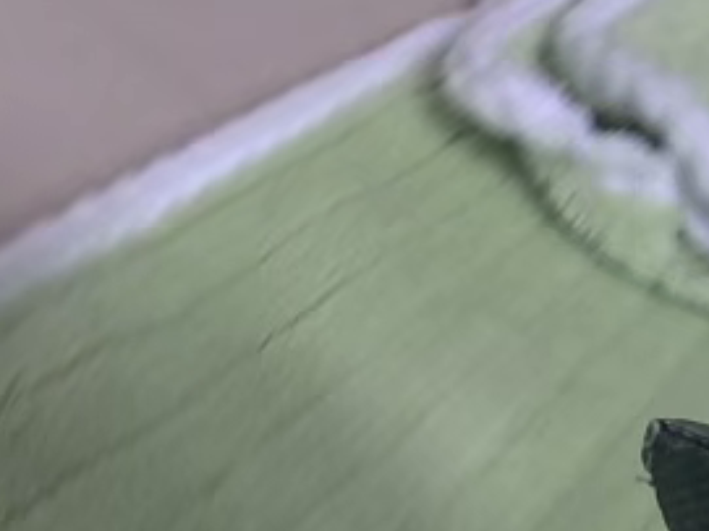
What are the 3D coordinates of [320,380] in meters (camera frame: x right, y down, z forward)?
(-0.006, 0.019, 0.169)

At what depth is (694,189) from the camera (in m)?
0.200

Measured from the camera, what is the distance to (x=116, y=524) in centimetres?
13.9

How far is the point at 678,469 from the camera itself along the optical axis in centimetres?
10.2

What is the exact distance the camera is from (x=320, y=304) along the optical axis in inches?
6.99

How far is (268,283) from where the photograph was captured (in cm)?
17.6

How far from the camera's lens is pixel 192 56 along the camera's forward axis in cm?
20.4

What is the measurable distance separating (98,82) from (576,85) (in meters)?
0.092

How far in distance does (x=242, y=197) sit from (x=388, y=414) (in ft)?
0.153

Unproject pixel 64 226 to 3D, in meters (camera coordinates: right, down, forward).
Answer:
(-0.048, -0.007, 0.166)

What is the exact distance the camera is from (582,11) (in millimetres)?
221

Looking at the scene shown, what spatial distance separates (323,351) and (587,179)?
66 millimetres

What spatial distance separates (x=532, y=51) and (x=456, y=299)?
57 mm

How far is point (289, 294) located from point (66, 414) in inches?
1.81

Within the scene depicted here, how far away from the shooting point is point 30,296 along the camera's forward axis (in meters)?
0.156

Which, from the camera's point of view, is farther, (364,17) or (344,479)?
(364,17)

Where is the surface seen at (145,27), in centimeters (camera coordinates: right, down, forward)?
(-4.1, -4.7, 20.4)

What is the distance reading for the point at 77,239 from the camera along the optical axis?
165 millimetres

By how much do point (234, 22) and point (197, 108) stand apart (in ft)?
0.093

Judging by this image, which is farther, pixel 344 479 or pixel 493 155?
pixel 493 155
